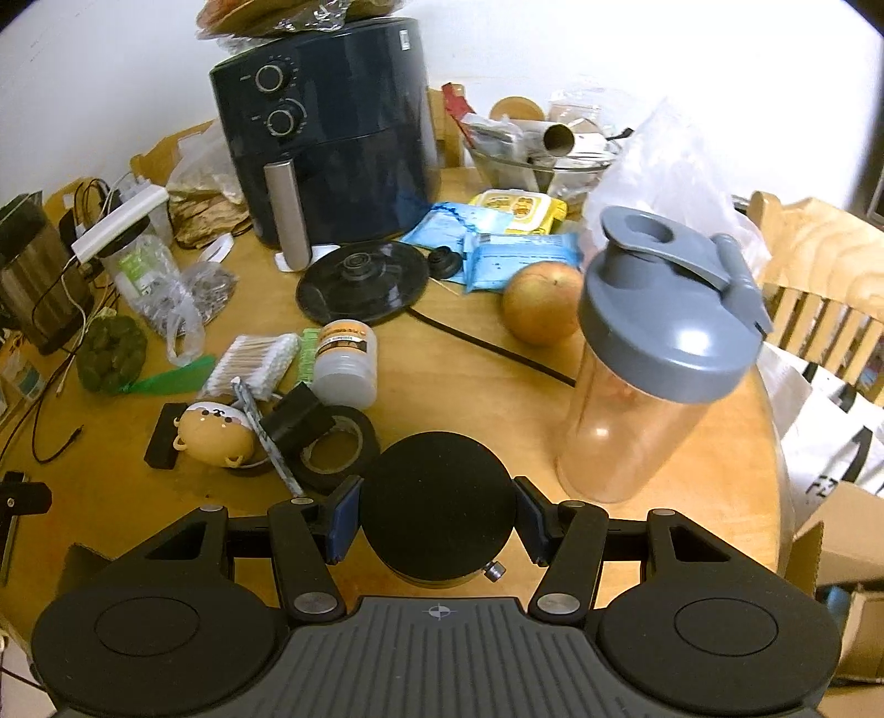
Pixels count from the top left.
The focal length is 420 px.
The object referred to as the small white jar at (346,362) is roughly 7 cm long.
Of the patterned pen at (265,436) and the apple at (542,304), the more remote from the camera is the apple.
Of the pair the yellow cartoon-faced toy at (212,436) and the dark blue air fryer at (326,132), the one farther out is the dark blue air fryer.
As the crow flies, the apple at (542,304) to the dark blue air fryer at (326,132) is 28 cm.
